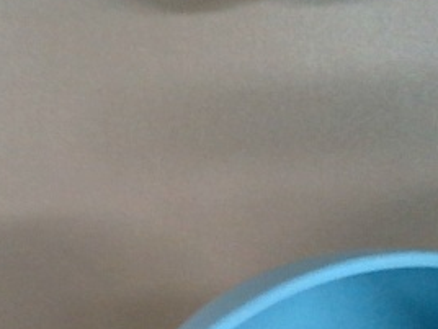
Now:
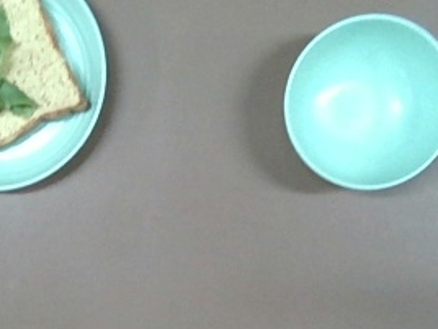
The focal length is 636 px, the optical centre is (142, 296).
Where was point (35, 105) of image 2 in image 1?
out of view
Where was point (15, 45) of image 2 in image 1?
out of view
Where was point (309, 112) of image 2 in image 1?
out of view
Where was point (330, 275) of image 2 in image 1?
[256, 175]
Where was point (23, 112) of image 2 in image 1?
out of view
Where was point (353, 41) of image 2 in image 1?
out of view
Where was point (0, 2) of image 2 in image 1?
out of view
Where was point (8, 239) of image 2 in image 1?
out of view
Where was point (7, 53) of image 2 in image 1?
out of view
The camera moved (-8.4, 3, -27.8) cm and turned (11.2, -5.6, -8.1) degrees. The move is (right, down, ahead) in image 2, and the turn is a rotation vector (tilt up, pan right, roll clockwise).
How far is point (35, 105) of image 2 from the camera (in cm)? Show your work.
In image 1: out of view, so can't triangulate
Estimated depth: about 54.3 cm
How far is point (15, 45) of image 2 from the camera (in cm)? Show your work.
In image 1: out of view, so can't triangulate
Estimated depth: about 53.8 cm
